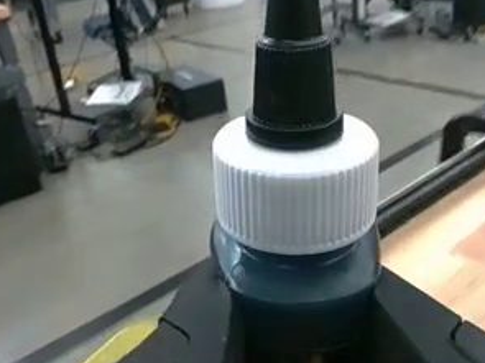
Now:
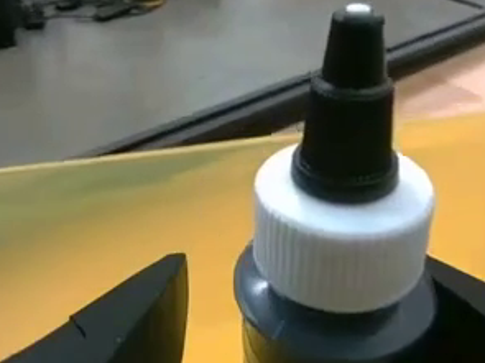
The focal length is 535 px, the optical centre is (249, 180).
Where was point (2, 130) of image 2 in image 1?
[33, 275]
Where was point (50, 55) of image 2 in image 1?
[74, 193]
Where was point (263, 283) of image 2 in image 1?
moved
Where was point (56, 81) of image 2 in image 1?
[81, 219]
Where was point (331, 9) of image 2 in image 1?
hidden
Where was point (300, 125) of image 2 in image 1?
hidden
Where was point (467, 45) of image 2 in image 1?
[399, 222]
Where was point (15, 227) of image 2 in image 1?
out of view
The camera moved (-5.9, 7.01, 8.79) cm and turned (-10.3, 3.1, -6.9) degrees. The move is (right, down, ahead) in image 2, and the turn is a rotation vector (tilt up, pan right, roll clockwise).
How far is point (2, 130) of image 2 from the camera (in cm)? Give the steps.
Match in image 1: (33, 275)
Lens distortion: small
With the camera's turn undone = (33, 275) rotated by (10.3, -3.1, 6.9) degrees = (-3, 151)
Disparity in y = 151 - 130 = 21 px
Pixels from centre = 151 - 180 = -29 px
Depth = (focal length * move down - pixels from centre * move ahead) / disparity = (535 * 7.01 - (-29) * 8.79) / 21 = (3750.35 - (-254.91)) / 21 = 4005.26 / 21 = 190.7 cm
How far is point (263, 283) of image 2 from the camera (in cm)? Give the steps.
Match in image 1: it moved, so can't triangulate
Depth by eye: about 8.4 cm
